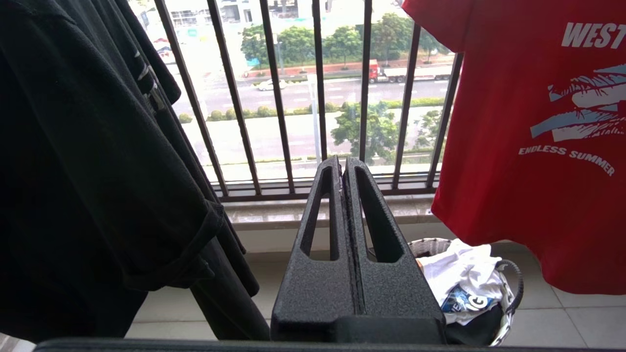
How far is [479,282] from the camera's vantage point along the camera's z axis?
0.836 m

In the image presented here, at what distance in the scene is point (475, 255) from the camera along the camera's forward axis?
0.880 m

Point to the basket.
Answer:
(511, 273)

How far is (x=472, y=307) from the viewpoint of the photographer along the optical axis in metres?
0.801

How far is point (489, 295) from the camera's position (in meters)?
0.816

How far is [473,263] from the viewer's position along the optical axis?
0.866 metres

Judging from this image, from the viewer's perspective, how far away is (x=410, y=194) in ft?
4.323
